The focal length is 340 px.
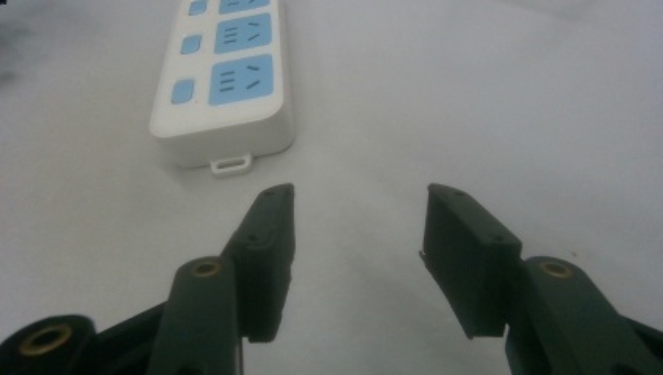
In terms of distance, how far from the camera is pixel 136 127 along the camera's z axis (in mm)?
214

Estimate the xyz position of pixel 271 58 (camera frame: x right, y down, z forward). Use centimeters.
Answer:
(-3.3, -7.1, 18.7)

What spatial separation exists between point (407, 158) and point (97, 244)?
0.163 m

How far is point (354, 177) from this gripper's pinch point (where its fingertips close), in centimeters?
6.2

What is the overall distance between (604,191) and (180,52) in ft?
0.773

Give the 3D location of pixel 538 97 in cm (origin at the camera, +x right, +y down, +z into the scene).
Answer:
(11.5, -5.0, 18.7)

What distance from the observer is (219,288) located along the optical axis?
0.208 feet

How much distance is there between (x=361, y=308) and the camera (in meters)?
0.139

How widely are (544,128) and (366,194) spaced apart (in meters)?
0.100

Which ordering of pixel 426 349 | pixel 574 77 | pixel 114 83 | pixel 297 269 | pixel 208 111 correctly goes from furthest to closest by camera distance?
pixel 114 83 → pixel 574 77 → pixel 208 111 → pixel 297 269 → pixel 426 349

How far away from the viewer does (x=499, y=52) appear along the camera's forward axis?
0.211m

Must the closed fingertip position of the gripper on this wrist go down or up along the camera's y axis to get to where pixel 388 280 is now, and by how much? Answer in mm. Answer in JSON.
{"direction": "down", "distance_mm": 33}

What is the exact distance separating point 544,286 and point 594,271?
0.100 m

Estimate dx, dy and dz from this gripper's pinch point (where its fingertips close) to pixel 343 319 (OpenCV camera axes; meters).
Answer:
(-0.004, 0.047, 0.025)

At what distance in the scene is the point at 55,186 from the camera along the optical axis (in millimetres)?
195

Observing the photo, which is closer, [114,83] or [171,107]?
[171,107]

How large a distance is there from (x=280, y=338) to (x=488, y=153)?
13.2cm

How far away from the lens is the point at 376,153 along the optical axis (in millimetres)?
180

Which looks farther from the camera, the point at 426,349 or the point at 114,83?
the point at 114,83

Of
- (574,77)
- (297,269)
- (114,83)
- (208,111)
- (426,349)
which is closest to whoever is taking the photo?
(426,349)

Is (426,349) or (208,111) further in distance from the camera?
(208,111)

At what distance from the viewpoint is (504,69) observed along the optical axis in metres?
0.202

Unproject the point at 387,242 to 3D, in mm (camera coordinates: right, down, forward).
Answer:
(25, 25, 153)

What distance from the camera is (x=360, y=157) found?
0.591 ft

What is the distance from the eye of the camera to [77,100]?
236mm

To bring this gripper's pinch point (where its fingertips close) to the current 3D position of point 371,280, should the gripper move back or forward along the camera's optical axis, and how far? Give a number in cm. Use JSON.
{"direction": "forward", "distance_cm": 3.2}

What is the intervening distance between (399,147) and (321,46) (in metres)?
0.104
